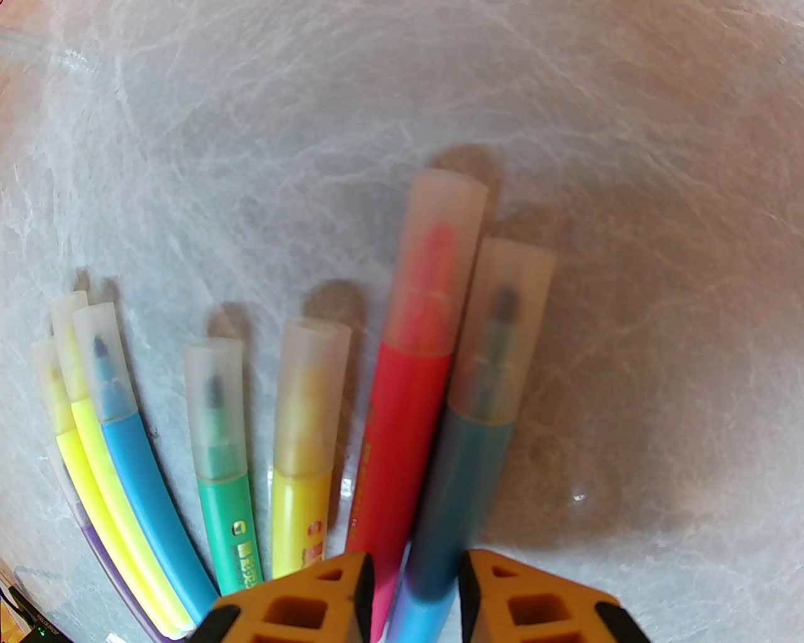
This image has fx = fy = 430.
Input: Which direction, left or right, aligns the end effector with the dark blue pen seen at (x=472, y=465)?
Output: right
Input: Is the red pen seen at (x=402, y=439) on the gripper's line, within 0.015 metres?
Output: no
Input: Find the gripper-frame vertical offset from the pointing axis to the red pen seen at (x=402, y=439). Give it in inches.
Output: up 1.1
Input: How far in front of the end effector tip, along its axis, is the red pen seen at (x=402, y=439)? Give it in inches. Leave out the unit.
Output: 0.4
